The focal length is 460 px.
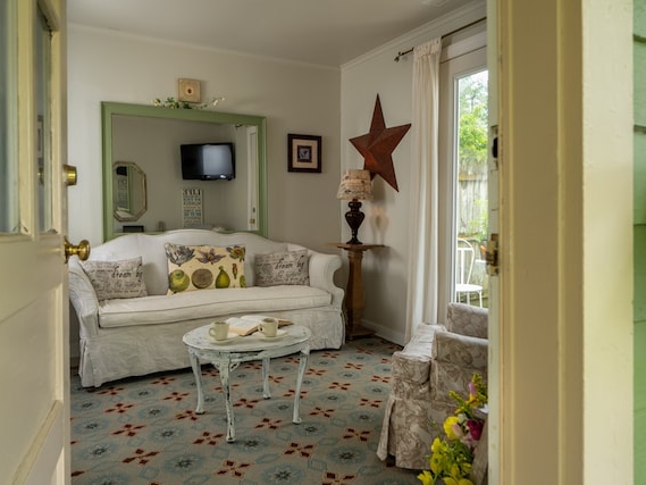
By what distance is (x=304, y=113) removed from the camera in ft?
15.1

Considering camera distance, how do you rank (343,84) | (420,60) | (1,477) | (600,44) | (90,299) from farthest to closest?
(343,84)
(420,60)
(90,299)
(600,44)
(1,477)

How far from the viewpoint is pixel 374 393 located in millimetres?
2903

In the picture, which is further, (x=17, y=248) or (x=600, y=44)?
(x=600, y=44)

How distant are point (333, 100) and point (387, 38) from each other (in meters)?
0.95

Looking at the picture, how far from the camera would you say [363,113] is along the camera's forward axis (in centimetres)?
448

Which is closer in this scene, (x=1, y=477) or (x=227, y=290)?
(x=1, y=477)

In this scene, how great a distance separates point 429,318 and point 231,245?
5.99ft

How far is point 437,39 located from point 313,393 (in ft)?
8.99

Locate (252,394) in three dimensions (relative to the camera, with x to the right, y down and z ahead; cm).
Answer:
(-44, 94, 284)

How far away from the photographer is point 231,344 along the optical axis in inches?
90.4

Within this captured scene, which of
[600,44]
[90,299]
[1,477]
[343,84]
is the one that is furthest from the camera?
[343,84]

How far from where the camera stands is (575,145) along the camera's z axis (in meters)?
0.68

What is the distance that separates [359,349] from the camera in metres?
3.91

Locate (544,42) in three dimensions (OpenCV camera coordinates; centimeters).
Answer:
(33, -30, 71)

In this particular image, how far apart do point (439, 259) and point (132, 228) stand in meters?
2.58

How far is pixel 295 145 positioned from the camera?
4.57m

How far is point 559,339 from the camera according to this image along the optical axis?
2.29 ft

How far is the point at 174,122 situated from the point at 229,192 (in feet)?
2.60

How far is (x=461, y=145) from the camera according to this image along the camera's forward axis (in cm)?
363

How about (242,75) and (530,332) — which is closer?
(530,332)

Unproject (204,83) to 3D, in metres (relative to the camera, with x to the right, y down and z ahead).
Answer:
(-1.06, -1.43, 4.13)

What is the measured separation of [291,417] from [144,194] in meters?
2.43
